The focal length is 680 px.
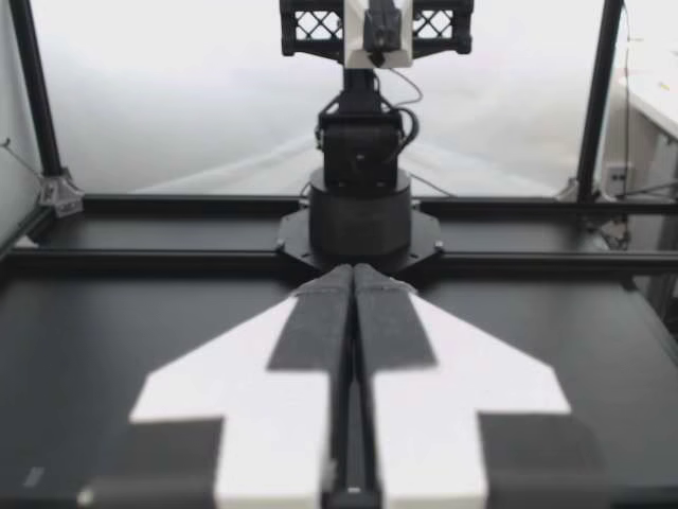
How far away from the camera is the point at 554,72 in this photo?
2.997ft

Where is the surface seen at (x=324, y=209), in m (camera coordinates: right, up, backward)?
(-0.036, 0.042, -0.683)

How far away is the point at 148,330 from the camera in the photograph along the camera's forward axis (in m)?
0.670

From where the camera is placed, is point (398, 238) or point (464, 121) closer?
point (398, 238)

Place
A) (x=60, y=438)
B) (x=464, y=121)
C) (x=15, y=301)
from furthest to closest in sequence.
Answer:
1. (x=464, y=121)
2. (x=15, y=301)
3. (x=60, y=438)

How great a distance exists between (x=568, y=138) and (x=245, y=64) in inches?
18.35

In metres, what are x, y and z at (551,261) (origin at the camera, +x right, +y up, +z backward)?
(0.213, -0.012, -0.753)

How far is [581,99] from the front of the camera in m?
0.925

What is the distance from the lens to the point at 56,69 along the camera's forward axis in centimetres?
92.9

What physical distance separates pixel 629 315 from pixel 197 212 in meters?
0.547

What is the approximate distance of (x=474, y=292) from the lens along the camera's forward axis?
2.378 feet

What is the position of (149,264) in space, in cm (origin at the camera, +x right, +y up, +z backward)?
(-23.8, -1.5, -76.5)

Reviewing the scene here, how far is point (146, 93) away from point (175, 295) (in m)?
0.372

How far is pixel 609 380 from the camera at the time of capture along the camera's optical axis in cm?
60.4

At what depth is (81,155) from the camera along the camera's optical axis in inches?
38.74

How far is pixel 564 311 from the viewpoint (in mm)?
695

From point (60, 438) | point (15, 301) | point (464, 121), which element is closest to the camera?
point (60, 438)

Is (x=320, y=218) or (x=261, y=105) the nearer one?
(x=320, y=218)

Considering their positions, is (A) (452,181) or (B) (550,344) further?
(A) (452,181)

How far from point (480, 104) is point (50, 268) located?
0.595 m

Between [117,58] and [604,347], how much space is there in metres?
0.729

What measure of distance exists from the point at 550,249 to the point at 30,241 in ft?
2.047

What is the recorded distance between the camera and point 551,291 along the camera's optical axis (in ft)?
2.382
